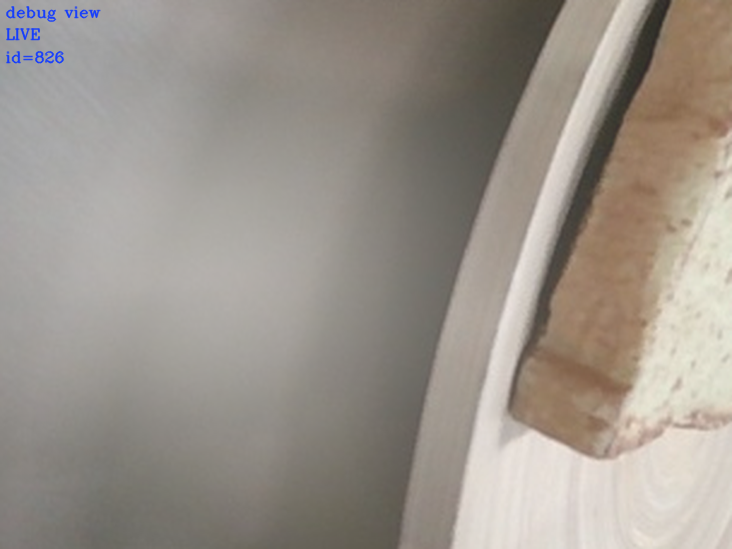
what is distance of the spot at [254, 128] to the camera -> About 14.4 centimetres from the camera.
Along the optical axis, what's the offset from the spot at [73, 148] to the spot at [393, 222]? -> Close to 4.5 centimetres.
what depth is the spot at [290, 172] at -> The camera is 15.0 centimetres from the spot at [290, 172].
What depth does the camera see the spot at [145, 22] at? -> Around 12.9 centimetres.
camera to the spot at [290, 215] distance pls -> The camera is 15.2 centimetres from the spot at [290, 215].
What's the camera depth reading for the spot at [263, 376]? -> About 15.5 centimetres.
